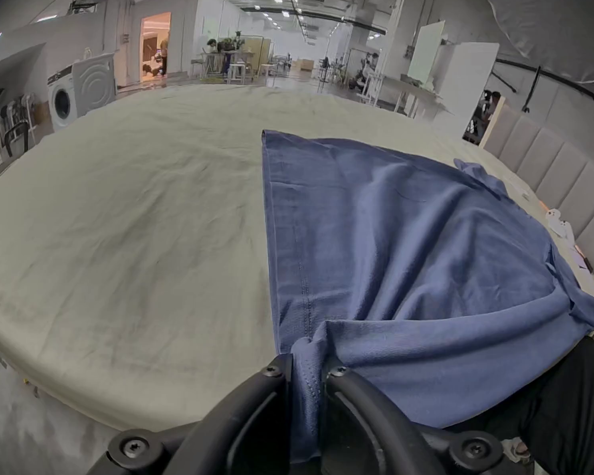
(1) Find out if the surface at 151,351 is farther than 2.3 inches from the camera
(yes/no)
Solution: Yes.
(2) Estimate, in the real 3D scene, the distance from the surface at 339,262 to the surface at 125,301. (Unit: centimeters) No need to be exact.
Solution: It comes to 15 centimeters.
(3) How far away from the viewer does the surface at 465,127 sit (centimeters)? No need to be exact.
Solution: That's 211 centimeters.
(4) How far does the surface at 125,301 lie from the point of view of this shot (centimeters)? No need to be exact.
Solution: Around 12 centimeters.
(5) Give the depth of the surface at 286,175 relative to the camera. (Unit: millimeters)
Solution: Depth: 251 millimeters.
